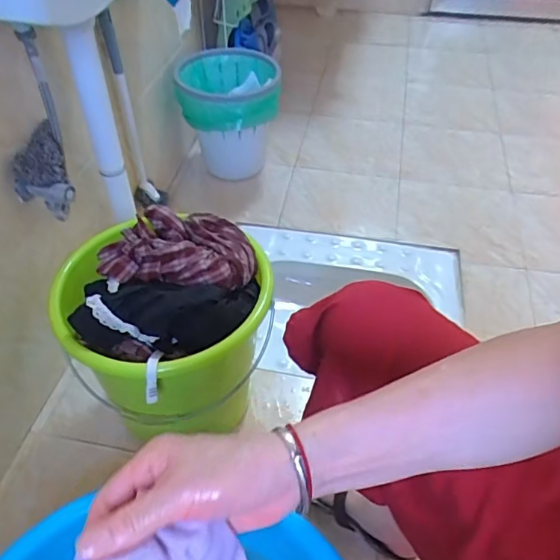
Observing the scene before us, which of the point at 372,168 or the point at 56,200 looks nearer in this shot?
the point at 56,200

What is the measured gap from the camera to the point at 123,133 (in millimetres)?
1062

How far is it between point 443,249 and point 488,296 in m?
0.162

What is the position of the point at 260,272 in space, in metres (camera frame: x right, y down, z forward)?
(-0.030, -0.011, 0.772)

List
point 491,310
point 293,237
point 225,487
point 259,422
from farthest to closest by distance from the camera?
1. point 293,237
2. point 491,310
3. point 259,422
4. point 225,487

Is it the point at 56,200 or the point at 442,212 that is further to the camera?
the point at 442,212

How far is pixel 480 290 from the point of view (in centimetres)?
114.8

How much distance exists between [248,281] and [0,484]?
0.522 m

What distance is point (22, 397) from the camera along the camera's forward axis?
2.774ft

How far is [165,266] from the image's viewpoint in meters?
0.689

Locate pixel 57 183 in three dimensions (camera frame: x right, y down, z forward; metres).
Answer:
(-0.339, -0.147, 0.777)

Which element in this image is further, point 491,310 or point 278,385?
point 491,310

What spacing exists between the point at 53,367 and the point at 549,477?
0.776 meters

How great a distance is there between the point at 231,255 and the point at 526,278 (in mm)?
773

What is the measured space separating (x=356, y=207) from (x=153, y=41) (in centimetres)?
61.9

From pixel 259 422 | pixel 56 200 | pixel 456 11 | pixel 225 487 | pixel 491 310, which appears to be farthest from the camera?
pixel 456 11

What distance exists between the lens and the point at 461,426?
1.059ft

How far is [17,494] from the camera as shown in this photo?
0.824 meters

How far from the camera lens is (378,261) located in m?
1.206

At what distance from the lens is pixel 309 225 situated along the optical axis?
128.8 cm

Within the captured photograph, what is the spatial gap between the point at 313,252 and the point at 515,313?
0.469m

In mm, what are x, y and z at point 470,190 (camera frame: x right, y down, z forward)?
(517, -243, 1390)

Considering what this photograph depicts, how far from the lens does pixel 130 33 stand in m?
1.038
